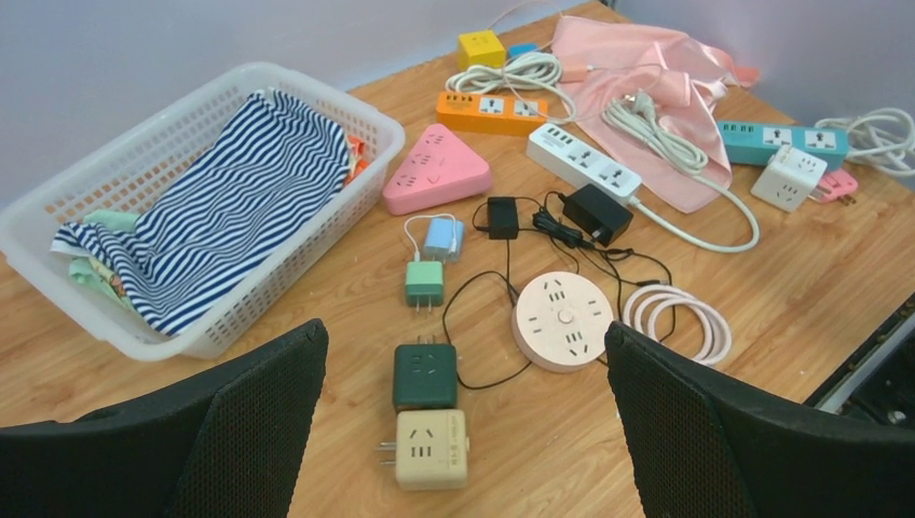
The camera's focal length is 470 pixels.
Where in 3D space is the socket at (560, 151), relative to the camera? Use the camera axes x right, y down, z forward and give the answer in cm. (12.5, -14.9, 61.6)
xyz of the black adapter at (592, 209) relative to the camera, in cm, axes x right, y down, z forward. (15.3, -6.5, 55.9)
